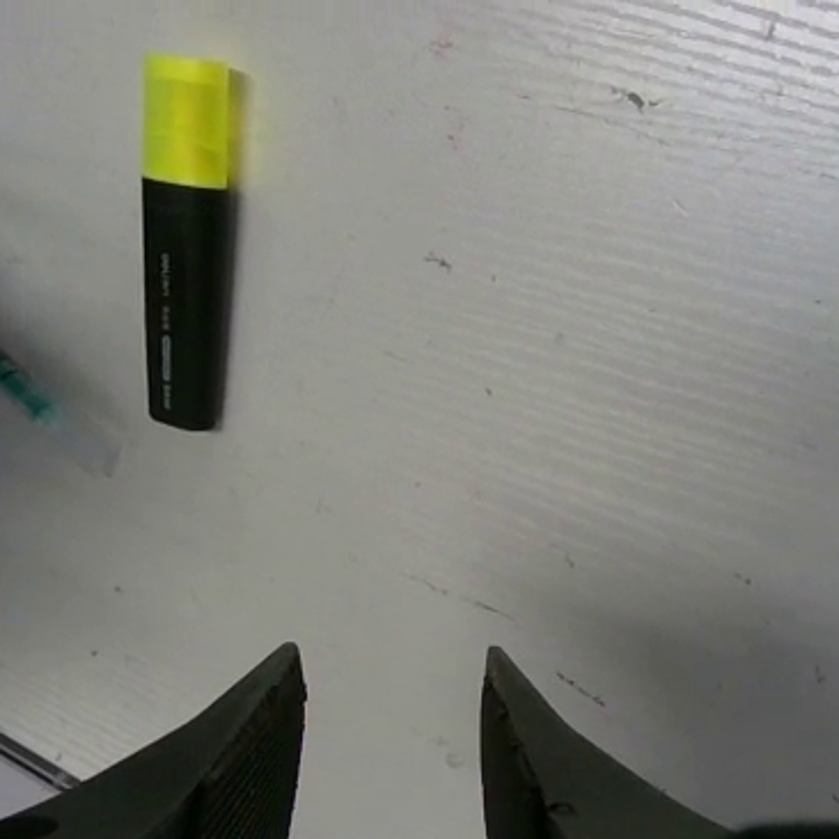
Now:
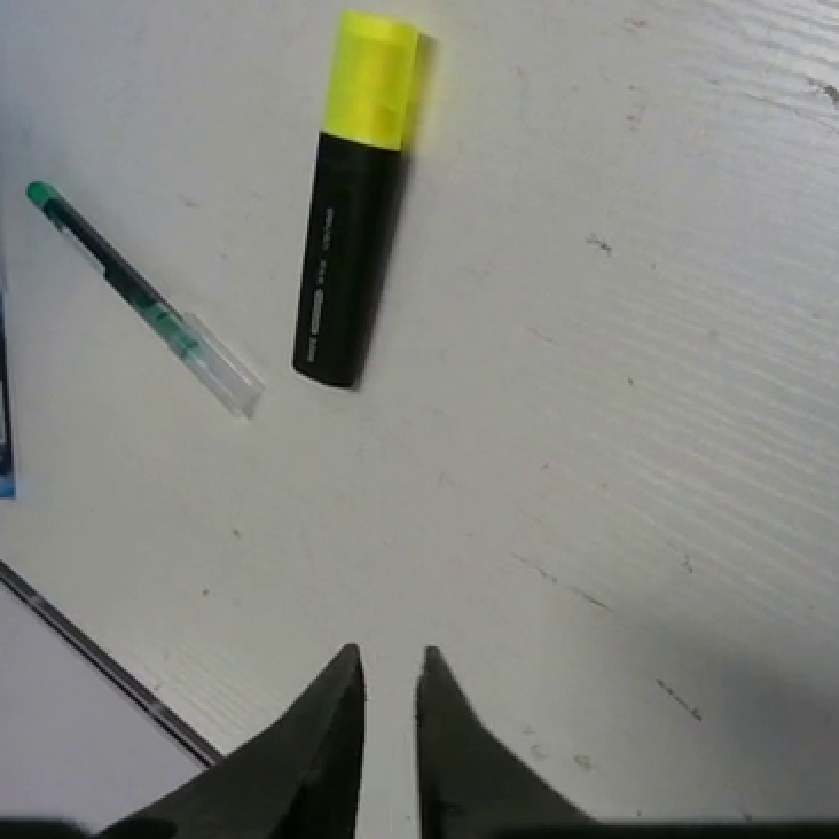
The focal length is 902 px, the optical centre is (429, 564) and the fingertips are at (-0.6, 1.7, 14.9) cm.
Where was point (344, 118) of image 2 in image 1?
[165, 161]
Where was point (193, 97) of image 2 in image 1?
[3, 147]
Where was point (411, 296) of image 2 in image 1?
[260, 332]
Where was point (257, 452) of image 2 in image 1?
[126, 506]
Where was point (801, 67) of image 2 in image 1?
[603, 77]
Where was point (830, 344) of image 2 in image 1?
[670, 336]
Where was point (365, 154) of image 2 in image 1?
[192, 196]
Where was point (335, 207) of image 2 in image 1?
[170, 252]
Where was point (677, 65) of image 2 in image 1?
[487, 83]
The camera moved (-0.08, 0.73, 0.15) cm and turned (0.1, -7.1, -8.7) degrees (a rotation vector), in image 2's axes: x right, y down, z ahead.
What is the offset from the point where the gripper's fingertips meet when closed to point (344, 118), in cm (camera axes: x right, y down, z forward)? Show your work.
Same point in image 1: (165, 161)
Lens distortion: small
With the camera's turn undone = (165, 161) rotated by (-0.1, 7.1, 8.7) degrees = (344, 146)
Disparity in y = 146 − 118 = 28 px
Pixels from centre = 146 − 564 = -418 px
Depth = (focal length × move down − pixels from centre × move ahead) / disparity = (902 × 0.73 − (-418) × 0.15) / 28 = (658.46 − (-62.7)) / 28 = 721.16 / 28 = 25.8 cm
Right of the camera = (x − centre x) × depth / focal length = (344 − 429) × 25.8 / 902 = -2.4 cm
Down from the camera = (y − centre y) × depth / focal length = (118 − 564) × 25.8 / 902 = -12.8 cm
Offset = (right, down, depth) − fingertips = (-2.4, -12.8, 25.8) − (-0.6, 1.7, 14.9) = (-1.8, -14.5, 10.9) cm
Is that point where the fingertips would close? no
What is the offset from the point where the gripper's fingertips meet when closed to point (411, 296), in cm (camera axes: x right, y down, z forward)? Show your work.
Same point in image 1: (260, 332)
Lens distortion: small
With the camera's turn undone = (260, 332) rotated by (-0.1, 7.1, 8.7) degrees = (409, 322)
Disparity in y = 322 − 296 = 26 px
Pixels from centre = 322 − 564 = -242 px
Depth = (focal length × move down − pixels from centre × move ahead) / disparity = (902 × 0.73 − (-242) × 0.15) / 26 = (658.46 − (-36.3)) / 26 = 694.76 / 26 = 26.7 cm
Right of the camera = (x − centre x) × depth / focal length = (411 − 429) × 26.7 / 902 = -0.5 cm
Down from the camera = (y − centre y) × depth / focal length = (296 − 564) × 26.7 / 902 = -7.9 cm
Offset = (right, down, depth) − fingertips = (-0.5, -7.9, 26.7) − (-0.6, 1.7, 14.9) = (0.1, -9.6, 11.8) cm
Is that point where the fingertips would close? no
